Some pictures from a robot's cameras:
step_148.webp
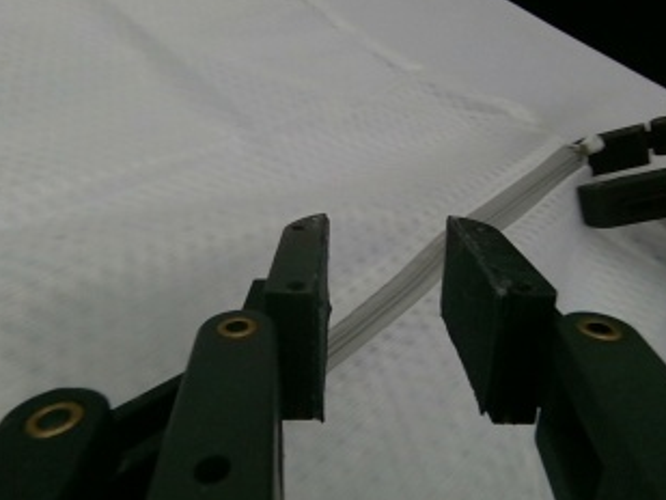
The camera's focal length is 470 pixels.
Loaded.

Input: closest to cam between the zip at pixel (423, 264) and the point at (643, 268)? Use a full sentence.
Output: Between the zip at pixel (423, 264) and the point at (643, 268), the one that comes first in depth is the zip at pixel (423, 264).
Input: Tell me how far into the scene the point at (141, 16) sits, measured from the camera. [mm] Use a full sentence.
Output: The distance from the camera to the point at (141, 16) is 274 mm.
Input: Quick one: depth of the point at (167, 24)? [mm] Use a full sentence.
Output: Looking through the camera, the point at (167, 24) is about 275 mm away.
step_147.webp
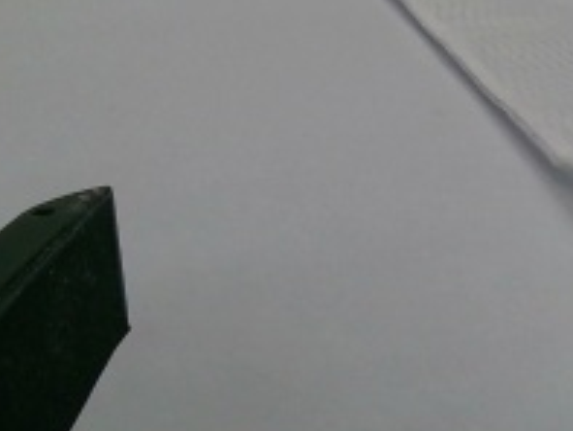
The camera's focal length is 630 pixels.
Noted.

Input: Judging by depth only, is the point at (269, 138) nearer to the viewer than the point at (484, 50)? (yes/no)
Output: Yes
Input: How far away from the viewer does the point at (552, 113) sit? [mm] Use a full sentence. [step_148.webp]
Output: Relative to the camera, the point at (552, 113) sits at a depth of 327 mm.
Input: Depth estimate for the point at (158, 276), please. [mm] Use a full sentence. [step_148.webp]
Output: From where the picture was taken, the point at (158, 276) is about 169 mm away.
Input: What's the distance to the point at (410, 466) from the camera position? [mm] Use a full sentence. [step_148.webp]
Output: In camera coordinates, the point at (410, 466) has a depth of 148 mm.
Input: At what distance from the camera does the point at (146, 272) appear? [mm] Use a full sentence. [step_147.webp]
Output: The camera is separated from the point at (146, 272) by 193 mm.
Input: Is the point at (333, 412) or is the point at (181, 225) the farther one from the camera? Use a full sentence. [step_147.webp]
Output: Of the two, the point at (333, 412) and the point at (181, 225), the farther is the point at (181, 225).
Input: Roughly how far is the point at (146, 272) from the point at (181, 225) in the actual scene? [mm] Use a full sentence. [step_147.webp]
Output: The estimated distance from the point at (181, 225) to the point at (146, 272) is 21 mm.
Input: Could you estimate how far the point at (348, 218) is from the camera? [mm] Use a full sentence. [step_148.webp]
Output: As far as I can tell, the point at (348, 218) is 210 mm from the camera.
